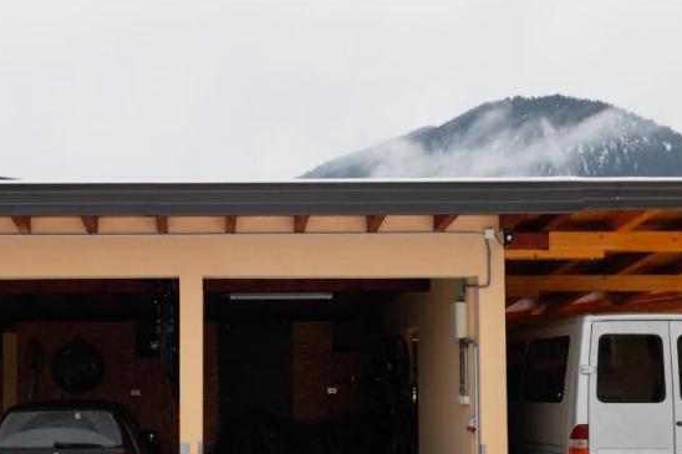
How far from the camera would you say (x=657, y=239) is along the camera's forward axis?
8.73 m

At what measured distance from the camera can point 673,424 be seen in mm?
8278

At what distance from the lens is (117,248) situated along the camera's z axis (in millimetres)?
8288

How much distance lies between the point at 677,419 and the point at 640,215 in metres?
1.73

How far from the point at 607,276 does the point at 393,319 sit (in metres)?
3.01

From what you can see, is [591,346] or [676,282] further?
[676,282]

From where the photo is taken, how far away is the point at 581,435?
819cm

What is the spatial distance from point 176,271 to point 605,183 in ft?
11.8

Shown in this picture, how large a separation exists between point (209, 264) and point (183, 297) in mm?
379

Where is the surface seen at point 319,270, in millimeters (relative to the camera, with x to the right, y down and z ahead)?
(-201, 385, 8489)

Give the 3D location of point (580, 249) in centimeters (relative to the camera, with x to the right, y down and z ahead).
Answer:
(207, 22, 881)

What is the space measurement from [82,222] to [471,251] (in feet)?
11.2

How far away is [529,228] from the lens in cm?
897

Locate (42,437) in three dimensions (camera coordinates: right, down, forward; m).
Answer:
(-2.47, 1.74, 7.56)

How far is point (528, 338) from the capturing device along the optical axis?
9715mm

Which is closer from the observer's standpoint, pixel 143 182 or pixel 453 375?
pixel 143 182

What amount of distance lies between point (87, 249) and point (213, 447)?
18.4 feet

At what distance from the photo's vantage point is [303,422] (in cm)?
1332

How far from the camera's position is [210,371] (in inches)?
531

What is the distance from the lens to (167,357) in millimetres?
9446

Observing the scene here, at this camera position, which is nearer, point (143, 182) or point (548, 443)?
point (143, 182)
